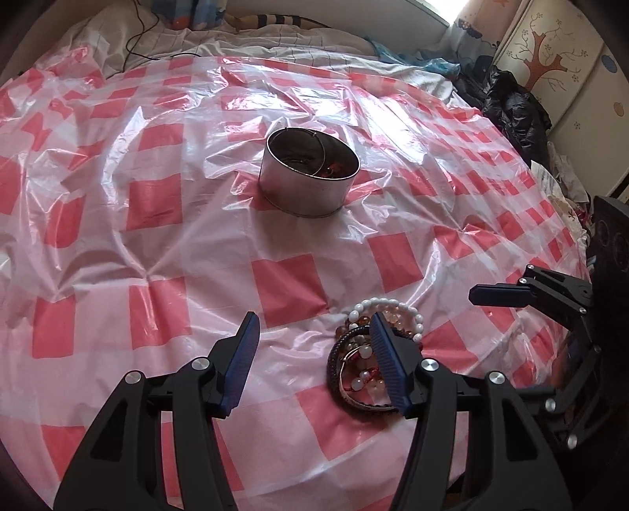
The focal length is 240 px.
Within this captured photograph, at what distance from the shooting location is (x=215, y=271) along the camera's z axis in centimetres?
18.3

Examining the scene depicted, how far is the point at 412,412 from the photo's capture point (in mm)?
61

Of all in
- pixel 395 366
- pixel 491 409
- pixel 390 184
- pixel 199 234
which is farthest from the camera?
pixel 390 184

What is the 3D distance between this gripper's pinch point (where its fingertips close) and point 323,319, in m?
0.066

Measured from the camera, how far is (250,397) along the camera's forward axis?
0.135 metres

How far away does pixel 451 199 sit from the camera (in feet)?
1.118

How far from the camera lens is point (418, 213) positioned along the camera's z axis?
291mm

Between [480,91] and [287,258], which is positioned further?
[480,91]

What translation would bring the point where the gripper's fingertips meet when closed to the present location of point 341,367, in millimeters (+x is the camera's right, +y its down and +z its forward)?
(21, 46, 32)

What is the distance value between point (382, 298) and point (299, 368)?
0.099 metres

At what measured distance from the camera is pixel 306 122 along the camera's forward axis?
1.122 feet

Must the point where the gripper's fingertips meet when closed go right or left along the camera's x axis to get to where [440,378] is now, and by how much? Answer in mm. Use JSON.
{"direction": "right", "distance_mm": 43}

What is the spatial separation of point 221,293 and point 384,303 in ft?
0.461

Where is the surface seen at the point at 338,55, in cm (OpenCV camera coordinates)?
(8.1, -62.3, 55.8)

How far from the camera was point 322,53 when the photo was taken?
1.768 ft

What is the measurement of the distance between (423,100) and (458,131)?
14.9 centimetres

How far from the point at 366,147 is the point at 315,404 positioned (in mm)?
343

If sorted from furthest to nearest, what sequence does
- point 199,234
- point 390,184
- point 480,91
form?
point 480,91 > point 390,184 > point 199,234

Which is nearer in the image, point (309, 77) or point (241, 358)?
point (241, 358)

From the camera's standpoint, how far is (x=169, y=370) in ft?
0.425

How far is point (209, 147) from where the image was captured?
240 mm

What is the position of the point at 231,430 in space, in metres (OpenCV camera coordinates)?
(-0.050, 0.108, 0.116)

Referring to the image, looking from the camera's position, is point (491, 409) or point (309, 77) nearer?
point (491, 409)

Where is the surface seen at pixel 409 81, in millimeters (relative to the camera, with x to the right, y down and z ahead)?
(341, -614, 642)

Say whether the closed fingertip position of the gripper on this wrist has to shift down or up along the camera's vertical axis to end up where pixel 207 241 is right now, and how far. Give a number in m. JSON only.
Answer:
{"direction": "up", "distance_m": 0.048}

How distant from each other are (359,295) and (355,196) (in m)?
0.119

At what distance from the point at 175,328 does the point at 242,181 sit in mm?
156
